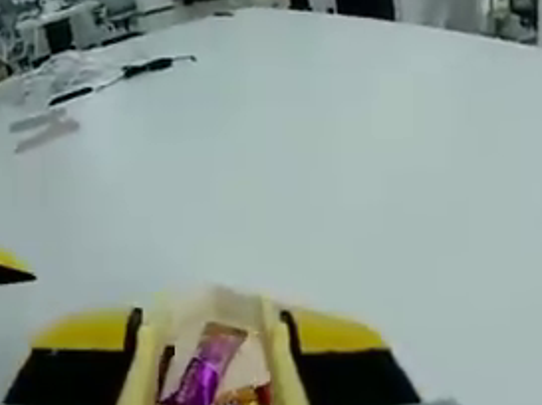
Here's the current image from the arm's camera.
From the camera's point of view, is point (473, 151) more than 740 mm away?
no
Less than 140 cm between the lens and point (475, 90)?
yes
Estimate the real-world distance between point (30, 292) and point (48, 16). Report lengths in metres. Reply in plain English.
The vector from point (30, 292) to point (48, 16) has a length of 5.271 m.
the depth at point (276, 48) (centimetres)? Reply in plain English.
From where the picture was taken, point (276, 48) is about 107.2 cm away.
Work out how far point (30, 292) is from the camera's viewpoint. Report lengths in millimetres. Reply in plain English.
From where the picture was taken, point (30, 292) is about 390 mm away.
